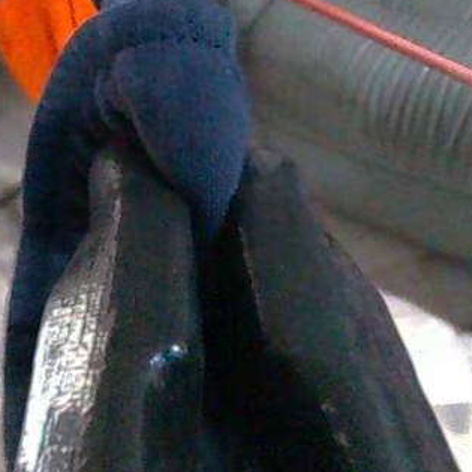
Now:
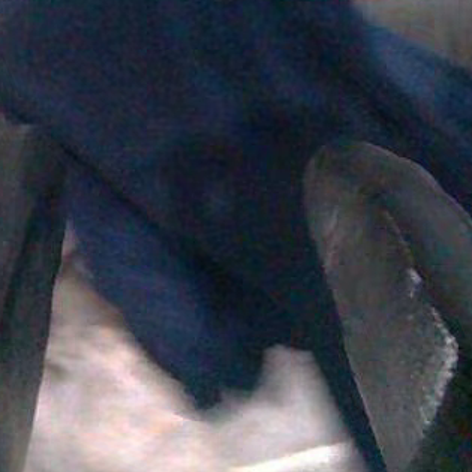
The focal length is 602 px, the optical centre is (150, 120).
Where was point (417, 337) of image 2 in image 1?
on the gripper
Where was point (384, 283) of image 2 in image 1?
on the gripper
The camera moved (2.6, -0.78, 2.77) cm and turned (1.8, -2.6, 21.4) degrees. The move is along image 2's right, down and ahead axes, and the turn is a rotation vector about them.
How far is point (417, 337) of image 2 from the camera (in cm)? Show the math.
Same point in image 1: it moves with the camera, so can't triangulate
Depth by eye ≈ 6.4 cm
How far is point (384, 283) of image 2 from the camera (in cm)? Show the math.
Same point in image 1: it moves with the camera, so can't triangulate
Depth by eye ≈ 7.3 cm
